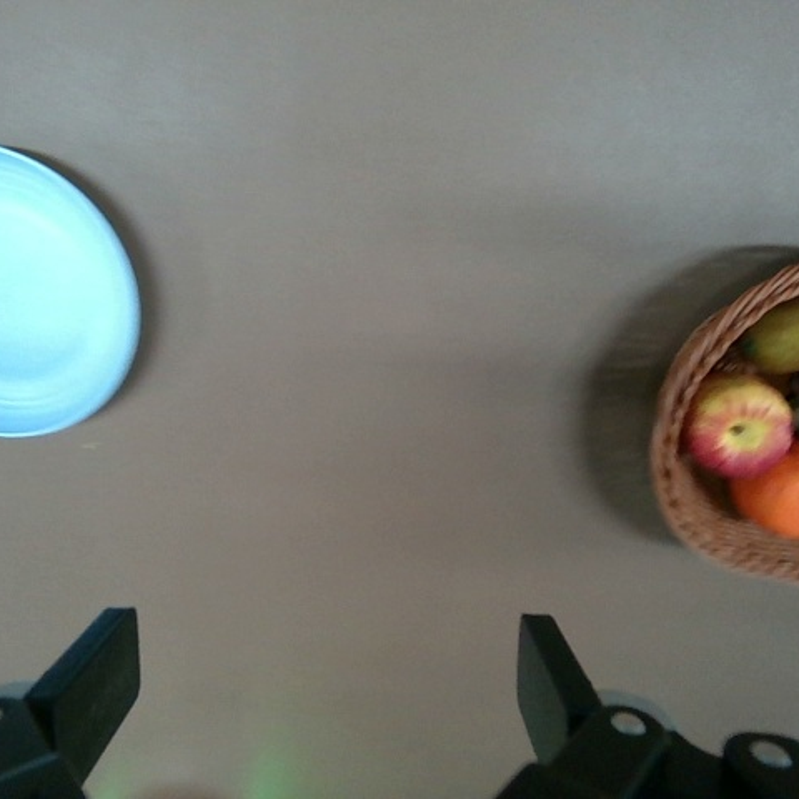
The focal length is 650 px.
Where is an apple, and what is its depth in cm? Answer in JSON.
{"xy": [739, 420], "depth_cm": 42.6}
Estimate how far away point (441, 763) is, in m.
0.619
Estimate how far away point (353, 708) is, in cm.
59.2
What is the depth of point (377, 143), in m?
0.422
